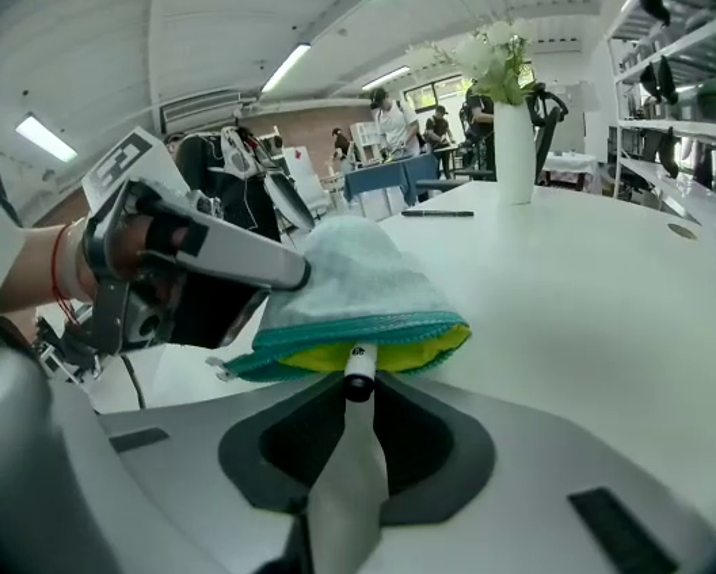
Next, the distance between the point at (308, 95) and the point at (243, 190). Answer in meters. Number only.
4.440
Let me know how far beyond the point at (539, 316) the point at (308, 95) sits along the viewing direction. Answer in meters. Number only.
3.293
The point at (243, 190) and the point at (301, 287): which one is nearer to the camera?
point at (301, 287)
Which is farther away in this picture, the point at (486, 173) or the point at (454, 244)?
point at (486, 173)
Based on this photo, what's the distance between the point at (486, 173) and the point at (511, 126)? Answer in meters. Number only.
1.021
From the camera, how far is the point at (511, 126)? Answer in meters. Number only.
0.230
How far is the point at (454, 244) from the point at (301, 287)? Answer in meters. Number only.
0.219
